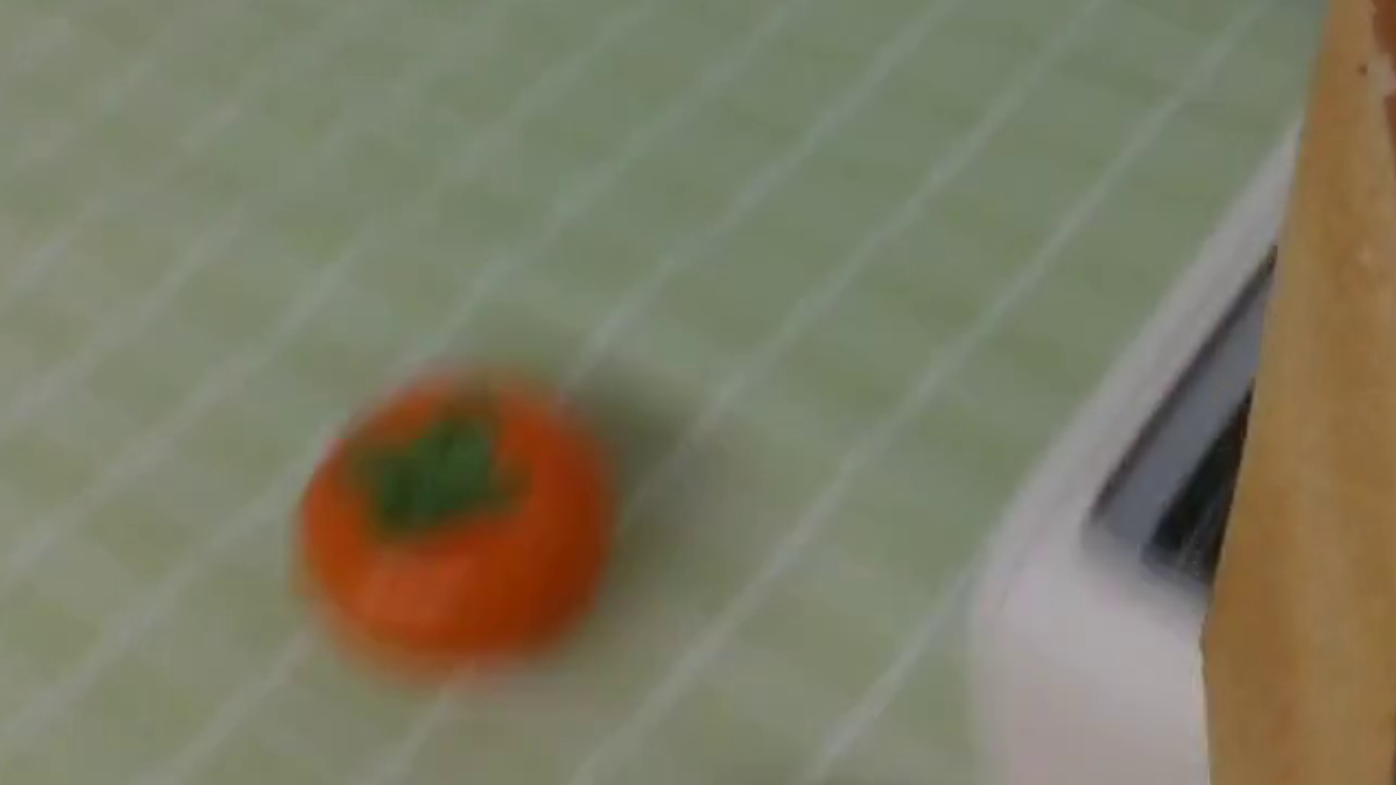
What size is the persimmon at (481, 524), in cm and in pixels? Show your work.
Physical size ≈ 8.3 cm
Edges: (301, 524), (612, 524)
Size in pixels = 612 − 301 = 311 px
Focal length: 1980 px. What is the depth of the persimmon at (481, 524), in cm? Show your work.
Depth = focal length × physical size / size in pixels = 1980 × 8.3 / 311 = 52.8 cm
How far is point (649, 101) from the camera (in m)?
0.690
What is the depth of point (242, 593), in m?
0.585
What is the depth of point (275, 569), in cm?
58.9
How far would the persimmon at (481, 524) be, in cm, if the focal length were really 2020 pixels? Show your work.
Depth = focal length × physical size / size in pixels = 2020 × 8.3 / 311 = 53.9 cm
